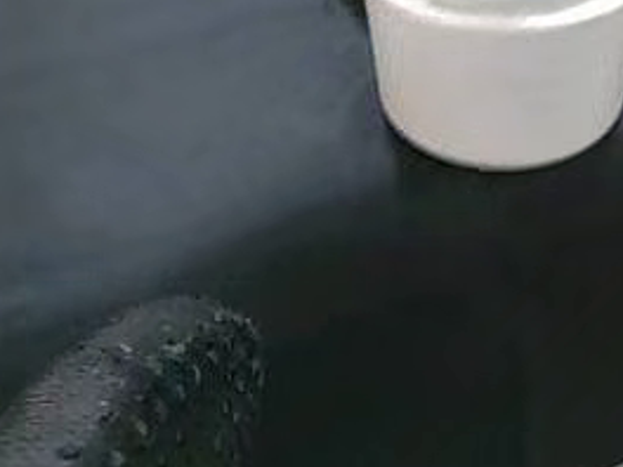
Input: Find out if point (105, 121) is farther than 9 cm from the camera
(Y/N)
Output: Y.
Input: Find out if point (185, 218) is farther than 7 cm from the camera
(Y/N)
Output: Y.
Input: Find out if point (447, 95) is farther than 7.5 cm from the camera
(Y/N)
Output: Y.
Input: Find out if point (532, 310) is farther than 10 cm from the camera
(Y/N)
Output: Y.
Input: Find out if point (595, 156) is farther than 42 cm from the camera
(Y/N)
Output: N.
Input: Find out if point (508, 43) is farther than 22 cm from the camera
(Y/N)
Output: N.
